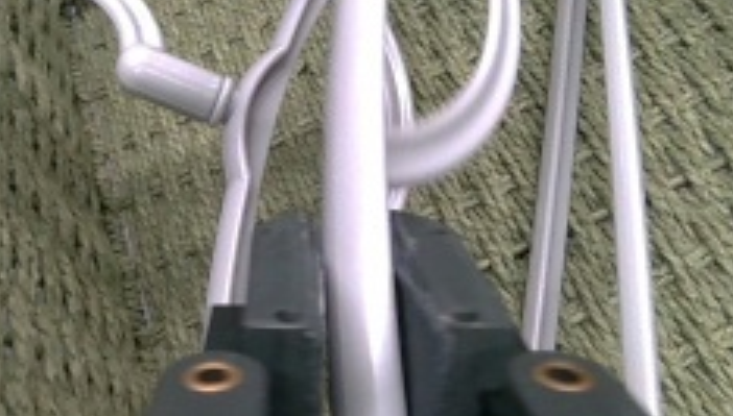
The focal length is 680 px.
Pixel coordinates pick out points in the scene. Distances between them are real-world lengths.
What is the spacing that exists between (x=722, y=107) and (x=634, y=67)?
0.095 feet

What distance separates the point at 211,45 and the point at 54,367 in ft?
0.51

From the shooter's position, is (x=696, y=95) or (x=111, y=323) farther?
(x=696, y=95)

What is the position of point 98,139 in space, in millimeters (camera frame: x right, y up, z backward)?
(-104, 27, -253)

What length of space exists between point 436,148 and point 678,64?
146 mm

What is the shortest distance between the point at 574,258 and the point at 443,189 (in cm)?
4.5

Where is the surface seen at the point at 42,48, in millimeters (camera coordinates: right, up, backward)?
(-119, 59, -238)

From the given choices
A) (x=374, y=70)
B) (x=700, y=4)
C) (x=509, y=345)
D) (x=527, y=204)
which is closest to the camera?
(x=509, y=345)

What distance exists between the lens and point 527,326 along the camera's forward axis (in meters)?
0.20

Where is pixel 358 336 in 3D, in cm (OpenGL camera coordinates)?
(-0.1, -1.6, -8.7)

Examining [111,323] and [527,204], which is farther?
[527,204]

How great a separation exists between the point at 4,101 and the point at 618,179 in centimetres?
18.5

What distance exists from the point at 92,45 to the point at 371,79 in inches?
8.32

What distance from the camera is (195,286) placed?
0.22 metres

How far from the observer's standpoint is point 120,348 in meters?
0.20

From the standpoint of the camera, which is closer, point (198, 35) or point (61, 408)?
point (61, 408)

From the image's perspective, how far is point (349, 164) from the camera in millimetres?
97

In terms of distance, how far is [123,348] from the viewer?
0.20 metres

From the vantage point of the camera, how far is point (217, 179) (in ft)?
0.78

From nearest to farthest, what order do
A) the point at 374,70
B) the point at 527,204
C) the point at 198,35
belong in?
the point at 374,70, the point at 527,204, the point at 198,35

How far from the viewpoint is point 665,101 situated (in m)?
0.23

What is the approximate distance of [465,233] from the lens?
221 millimetres

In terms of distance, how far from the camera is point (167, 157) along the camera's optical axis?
24.6 cm
